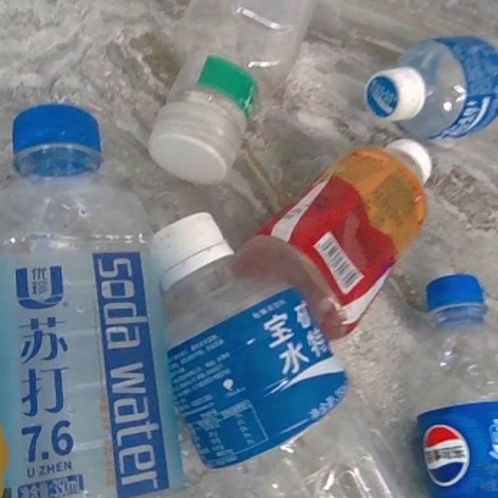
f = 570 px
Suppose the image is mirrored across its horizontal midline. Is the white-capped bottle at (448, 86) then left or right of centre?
Right.
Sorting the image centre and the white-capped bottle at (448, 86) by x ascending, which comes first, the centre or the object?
The centre.
